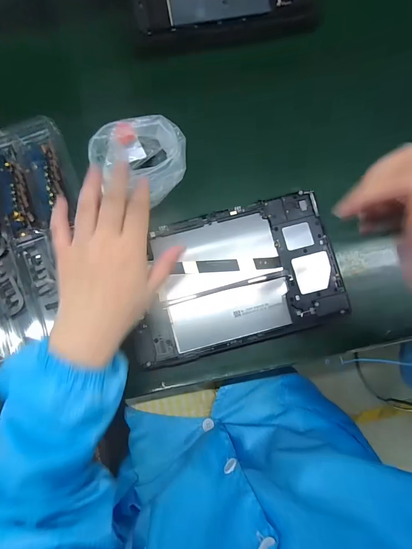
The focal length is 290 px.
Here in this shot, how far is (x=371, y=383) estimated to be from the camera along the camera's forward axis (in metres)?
1.02

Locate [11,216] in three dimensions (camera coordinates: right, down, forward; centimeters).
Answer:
(-23.5, -6.5, 34.3)

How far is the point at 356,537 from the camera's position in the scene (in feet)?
0.64

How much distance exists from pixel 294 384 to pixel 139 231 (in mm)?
391

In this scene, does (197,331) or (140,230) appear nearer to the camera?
(140,230)

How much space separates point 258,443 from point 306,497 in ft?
0.37

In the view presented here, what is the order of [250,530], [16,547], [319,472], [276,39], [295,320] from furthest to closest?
1. [276,39]
2. [295,320]
3. [319,472]
4. [250,530]
5. [16,547]

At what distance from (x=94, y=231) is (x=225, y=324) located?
16.6 cm

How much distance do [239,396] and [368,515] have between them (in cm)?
23.9

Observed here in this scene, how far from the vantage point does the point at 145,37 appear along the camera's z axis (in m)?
0.41

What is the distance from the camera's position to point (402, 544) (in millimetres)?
179

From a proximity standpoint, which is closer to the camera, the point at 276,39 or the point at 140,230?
the point at 140,230

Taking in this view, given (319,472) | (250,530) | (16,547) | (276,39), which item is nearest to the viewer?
(16,547)

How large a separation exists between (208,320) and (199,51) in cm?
34.4

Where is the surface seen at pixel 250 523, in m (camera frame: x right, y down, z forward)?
(0.040, 0.228, 0.235)

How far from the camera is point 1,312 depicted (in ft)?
1.04

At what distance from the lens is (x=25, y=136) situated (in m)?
0.36

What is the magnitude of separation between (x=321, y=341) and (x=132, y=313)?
27.5cm

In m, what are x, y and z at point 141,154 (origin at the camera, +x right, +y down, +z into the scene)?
(-0.081, -0.140, 0.367)

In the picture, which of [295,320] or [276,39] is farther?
[276,39]

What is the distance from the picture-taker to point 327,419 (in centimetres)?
41.9

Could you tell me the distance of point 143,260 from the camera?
0.775ft

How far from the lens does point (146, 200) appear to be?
25.5 centimetres
